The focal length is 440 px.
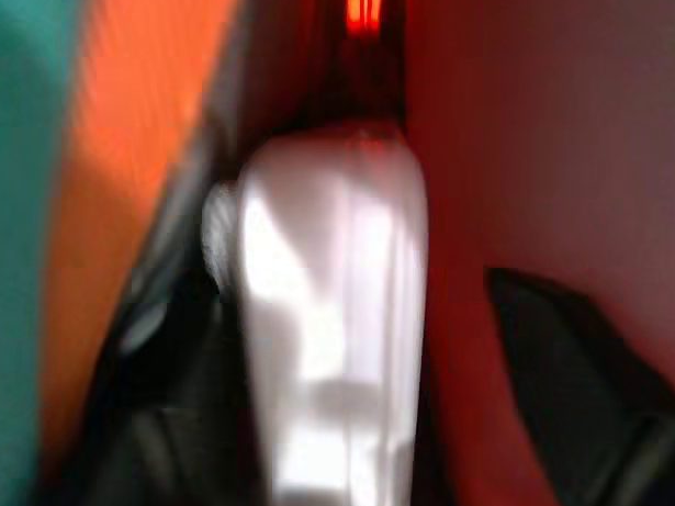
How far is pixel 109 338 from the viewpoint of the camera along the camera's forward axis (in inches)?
2.56

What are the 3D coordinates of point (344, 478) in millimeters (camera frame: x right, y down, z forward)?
(1, 48, 92)

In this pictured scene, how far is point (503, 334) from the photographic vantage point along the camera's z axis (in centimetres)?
8.8

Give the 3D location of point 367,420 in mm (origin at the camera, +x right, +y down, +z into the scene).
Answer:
(6, 34, 88)

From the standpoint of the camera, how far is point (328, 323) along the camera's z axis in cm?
8.1

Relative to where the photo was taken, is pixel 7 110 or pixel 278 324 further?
pixel 278 324

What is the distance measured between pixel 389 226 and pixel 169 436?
0.159ft

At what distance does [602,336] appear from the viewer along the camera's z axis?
70 mm

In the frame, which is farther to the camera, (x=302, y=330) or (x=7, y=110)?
(x=302, y=330)

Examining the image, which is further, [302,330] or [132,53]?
[302,330]

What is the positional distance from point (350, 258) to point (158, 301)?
3.3 cm

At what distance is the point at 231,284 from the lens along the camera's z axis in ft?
0.251

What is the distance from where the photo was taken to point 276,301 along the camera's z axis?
79mm

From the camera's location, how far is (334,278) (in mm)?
78

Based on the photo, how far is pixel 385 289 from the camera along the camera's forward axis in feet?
0.264

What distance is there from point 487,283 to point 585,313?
0.022 metres

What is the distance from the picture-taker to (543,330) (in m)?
0.078

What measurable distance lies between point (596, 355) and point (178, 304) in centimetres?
6.8

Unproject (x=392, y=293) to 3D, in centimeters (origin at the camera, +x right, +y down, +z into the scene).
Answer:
(1.0, 0.8, 8.1)
